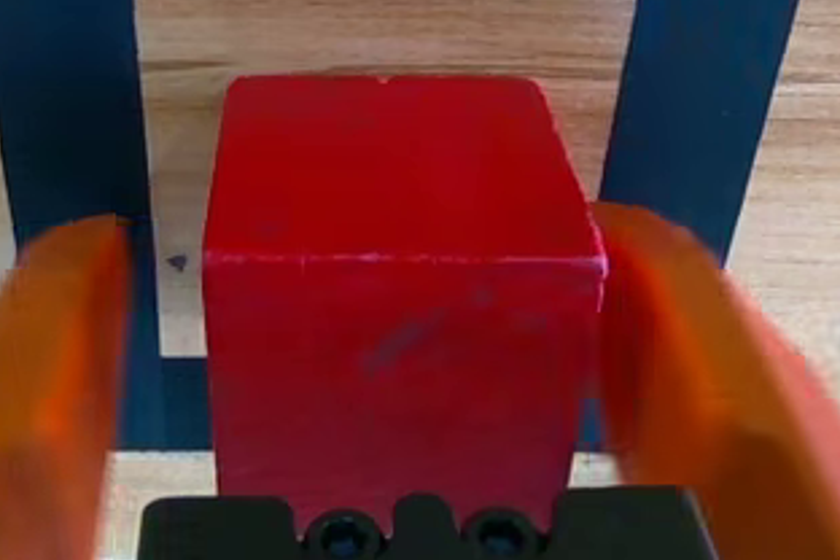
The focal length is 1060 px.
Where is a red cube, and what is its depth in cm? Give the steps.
Pixel: (397, 294)
Endpoints: (205, 301), (601, 301)
Apparent span = 601 − 205 = 396 px
True span ≈ 3.9 cm
Distance = focal length × true span ÷ apparent span = 1060 × 3.9 ÷ 396 = 10.4 cm
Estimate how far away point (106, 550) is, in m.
0.18
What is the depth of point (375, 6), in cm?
13.2
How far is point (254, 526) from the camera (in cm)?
7.6
